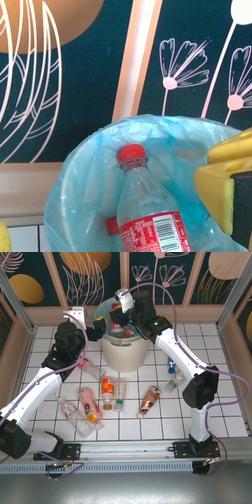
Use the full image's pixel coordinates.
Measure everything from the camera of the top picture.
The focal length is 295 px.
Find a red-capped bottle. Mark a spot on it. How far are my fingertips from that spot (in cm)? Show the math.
Where the fingertips would meet: pixel (130, 236), depth ≈ 9.4 cm
Red-capped bottle: pixel (149, 240), depth ≈ 25.7 cm
Ahead = object depth − fingertip depth = 25.7 − 9.4 = 16.3 cm
Right of the fingertips ≈ 2.0 cm
Down from the fingertips ≈ 6.3 cm
Straight-line distance = √(ahead² + right² + down²) = √(16.3² + 2.0² + 6.3²) = 17.6 cm
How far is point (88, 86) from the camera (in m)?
0.462
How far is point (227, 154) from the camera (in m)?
0.192
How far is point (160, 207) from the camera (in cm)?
27.8
